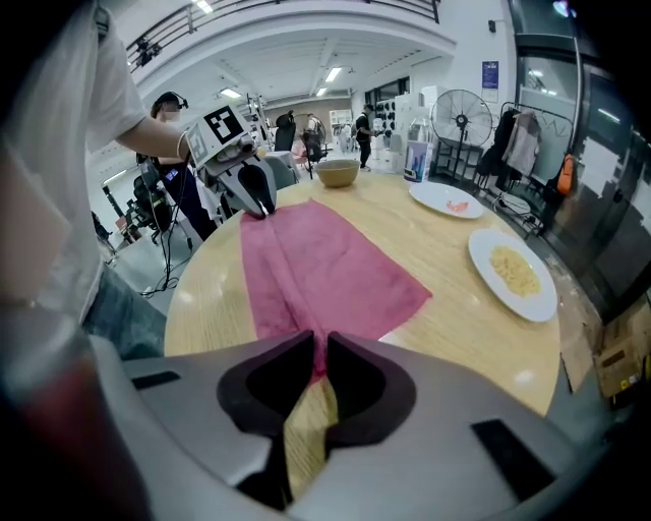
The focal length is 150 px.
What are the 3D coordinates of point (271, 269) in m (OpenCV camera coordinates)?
(-0.065, 0.016, 0.183)

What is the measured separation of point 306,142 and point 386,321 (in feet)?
11.900

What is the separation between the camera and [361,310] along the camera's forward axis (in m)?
0.132

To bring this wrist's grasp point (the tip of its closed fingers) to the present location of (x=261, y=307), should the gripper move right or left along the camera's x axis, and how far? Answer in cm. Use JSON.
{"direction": "left", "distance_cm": 5.6}

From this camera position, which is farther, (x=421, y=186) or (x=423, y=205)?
(x=421, y=186)

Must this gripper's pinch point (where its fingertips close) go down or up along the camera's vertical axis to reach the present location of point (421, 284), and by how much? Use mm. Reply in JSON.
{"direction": "up", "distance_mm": 24}

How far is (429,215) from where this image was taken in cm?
22.5

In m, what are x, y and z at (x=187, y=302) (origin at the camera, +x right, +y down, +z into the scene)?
(-0.180, 0.062, 0.158)

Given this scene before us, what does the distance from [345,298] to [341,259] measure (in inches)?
2.02

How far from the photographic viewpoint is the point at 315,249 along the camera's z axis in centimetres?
19.8

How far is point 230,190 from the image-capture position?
0.222 meters

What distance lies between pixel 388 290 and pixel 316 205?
0.702ft

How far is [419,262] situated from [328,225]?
0.139m

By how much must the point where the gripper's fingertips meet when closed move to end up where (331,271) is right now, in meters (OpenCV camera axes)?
(0.015, -0.036, 0.062)

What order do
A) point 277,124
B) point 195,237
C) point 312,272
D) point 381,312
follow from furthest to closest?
point 195,237 → point 277,124 → point 312,272 → point 381,312

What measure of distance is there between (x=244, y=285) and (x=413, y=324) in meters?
0.182

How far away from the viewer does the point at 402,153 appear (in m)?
2.971

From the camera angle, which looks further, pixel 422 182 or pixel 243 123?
pixel 422 182

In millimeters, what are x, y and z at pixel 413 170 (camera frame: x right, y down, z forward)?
(207, -198, 295)

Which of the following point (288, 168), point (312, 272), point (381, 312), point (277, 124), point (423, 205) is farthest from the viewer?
point (277, 124)

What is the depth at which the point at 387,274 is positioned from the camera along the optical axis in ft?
0.512

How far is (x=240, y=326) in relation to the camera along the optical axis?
13.3cm

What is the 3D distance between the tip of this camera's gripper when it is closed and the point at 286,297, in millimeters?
56

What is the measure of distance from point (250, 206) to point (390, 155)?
14.881ft

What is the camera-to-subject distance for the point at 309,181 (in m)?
0.415

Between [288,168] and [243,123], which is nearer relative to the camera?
[243,123]

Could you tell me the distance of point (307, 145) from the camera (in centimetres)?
291.5
